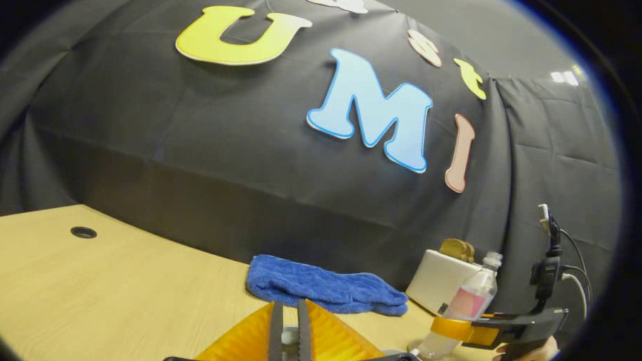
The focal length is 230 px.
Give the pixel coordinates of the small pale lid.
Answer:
[290, 335]

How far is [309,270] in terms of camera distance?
1.553 feet

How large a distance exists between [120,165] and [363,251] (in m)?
0.686

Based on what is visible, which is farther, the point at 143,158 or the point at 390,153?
the point at 390,153

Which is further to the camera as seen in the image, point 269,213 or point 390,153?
point 390,153

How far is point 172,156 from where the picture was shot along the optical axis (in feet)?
1.420

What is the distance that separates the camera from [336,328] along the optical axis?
0.095 m

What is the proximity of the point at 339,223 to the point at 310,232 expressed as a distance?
0.262 ft

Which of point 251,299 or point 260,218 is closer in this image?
point 251,299

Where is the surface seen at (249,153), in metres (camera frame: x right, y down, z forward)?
(-0.161, -0.073, 0.493)

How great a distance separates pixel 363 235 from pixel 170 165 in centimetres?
52.4

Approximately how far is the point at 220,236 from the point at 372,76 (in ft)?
2.188

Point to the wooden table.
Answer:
(68, 298)

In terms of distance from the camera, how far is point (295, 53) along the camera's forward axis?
552mm

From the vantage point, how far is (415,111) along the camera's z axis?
2.151 ft

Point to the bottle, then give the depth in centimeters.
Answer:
[466,302], 22.3 centimeters

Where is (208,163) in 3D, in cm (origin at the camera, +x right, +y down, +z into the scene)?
(-25.0, -5.0, 46.2)

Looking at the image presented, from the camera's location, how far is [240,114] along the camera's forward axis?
490 mm

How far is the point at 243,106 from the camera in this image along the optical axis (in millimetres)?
493

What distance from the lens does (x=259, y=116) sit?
50.5cm
